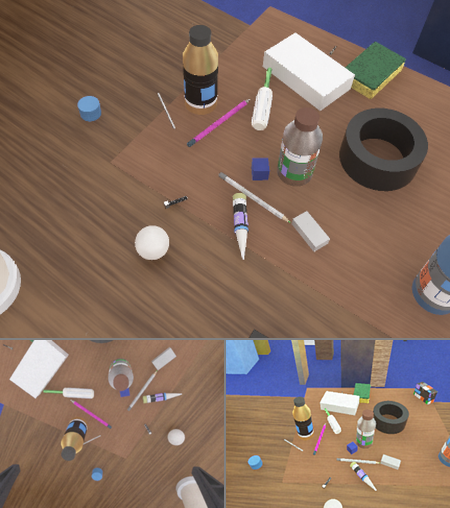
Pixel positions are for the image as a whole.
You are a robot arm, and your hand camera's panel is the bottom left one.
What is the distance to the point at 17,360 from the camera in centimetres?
49.6

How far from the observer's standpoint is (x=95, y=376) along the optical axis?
0.510 meters

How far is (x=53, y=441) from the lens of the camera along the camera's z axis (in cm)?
59.9

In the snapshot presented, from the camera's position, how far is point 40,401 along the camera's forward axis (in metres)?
0.543

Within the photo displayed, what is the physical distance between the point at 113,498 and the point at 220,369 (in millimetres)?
496

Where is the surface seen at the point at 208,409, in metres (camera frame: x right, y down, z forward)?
(0.249, -0.037, 0.545)

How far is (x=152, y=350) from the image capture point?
1.575 feet

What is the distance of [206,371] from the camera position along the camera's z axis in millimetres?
501

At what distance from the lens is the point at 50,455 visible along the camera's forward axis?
2.045 ft

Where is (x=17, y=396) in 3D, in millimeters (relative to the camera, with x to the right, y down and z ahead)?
(-247, -71, 538)

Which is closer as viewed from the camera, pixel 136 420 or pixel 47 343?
pixel 47 343

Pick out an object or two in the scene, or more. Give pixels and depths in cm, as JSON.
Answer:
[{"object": "bottle", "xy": [120, 374], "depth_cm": 39.2}, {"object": "marker", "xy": [158, 397], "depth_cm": 51.3}, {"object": "box", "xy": [39, 366], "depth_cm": 46.8}, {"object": "pencil", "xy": [141, 390], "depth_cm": 51.7}, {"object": "block", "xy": [125, 392], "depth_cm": 50.4}, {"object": "screwdriver", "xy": [73, 392], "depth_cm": 50.6}]

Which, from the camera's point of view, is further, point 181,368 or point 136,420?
point 136,420

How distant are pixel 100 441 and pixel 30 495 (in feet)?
1.079

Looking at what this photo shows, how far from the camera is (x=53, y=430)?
583 millimetres

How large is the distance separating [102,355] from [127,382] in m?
0.135

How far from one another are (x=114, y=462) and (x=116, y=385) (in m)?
0.301

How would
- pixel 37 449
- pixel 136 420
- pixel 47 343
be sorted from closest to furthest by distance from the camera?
1. pixel 47 343
2. pixel 136 420
3. pixel 37 449
